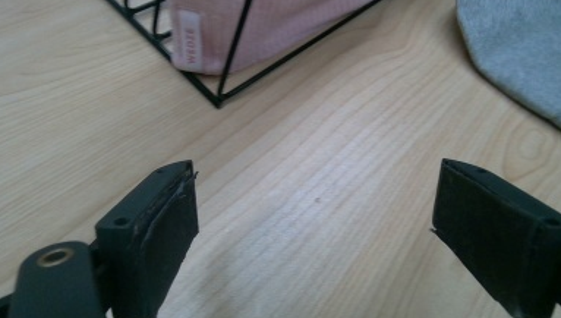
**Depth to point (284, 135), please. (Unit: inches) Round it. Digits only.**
7

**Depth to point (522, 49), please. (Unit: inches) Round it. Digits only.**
8

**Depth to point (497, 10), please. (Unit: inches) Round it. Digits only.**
9

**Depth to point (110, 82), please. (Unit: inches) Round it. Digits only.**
7

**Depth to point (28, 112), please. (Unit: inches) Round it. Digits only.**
6

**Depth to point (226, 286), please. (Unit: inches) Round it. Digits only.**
5

